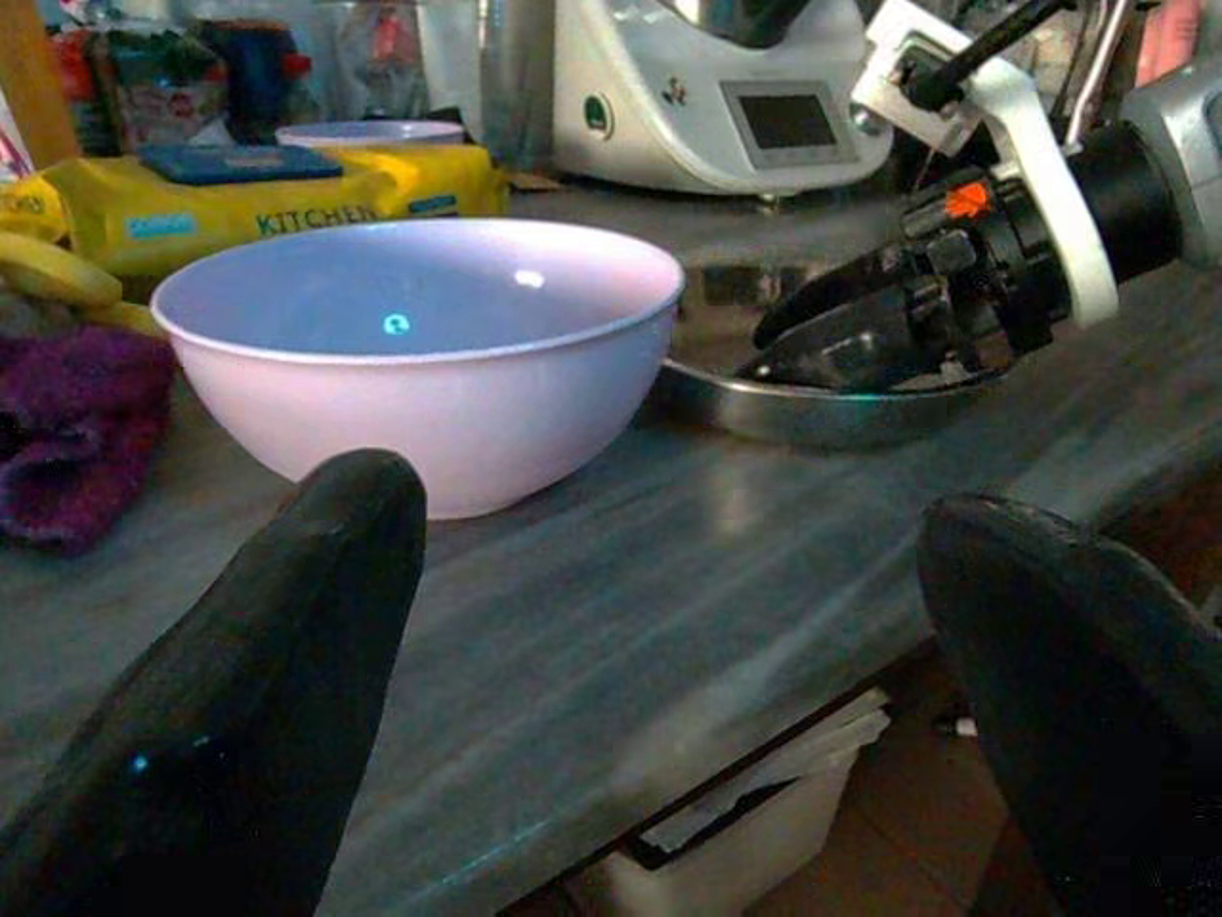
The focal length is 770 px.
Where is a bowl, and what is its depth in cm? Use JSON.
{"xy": [493, 363], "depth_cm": 16.8}
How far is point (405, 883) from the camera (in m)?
0.128
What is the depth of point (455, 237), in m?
0.282
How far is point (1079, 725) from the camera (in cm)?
7.0
